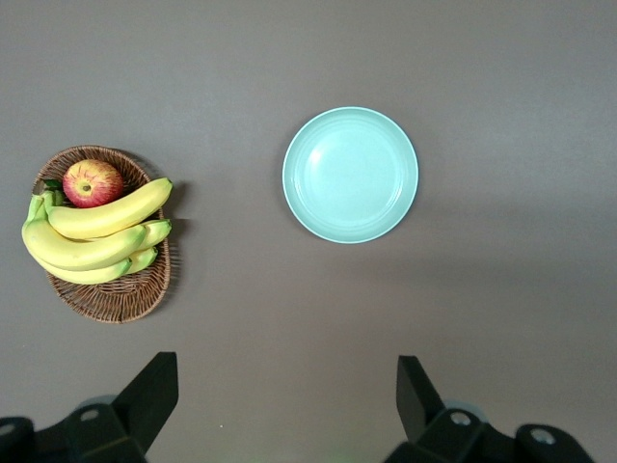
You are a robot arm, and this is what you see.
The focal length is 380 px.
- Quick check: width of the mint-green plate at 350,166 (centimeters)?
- Close to 19.7 centimeters.
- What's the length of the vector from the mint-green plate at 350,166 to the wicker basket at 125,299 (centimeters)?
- It's about 42.1 centimeters.
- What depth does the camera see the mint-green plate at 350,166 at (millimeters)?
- I'd estimate 563 millimeters.
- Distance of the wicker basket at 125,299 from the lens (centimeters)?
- Roughly 60.8 centimeters.
